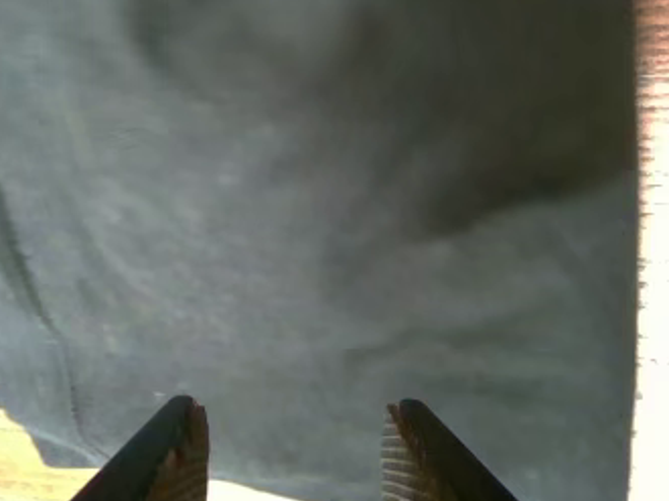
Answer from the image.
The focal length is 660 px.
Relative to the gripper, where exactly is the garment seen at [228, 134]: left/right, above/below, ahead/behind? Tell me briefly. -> Head 1 inch to the left, 1 inch up and 3 inches forward.
